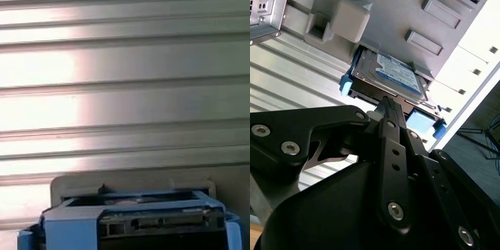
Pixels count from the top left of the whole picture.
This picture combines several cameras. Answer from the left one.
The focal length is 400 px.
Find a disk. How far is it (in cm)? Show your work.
Pixel: (129, 231)
Endpoints: (19, 232), (241, 225)
Size in pixels = sqrt((241 - 19)**2 + (232 - 225)**2) = 222 px
Real size ~ 11.1 cm
Depth = focal length * real size / size in pixels = 400 * 11.1 / 222 = 20.0 cm
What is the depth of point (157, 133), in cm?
36.3
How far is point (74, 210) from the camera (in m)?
0.240
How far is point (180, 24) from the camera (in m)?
0.364
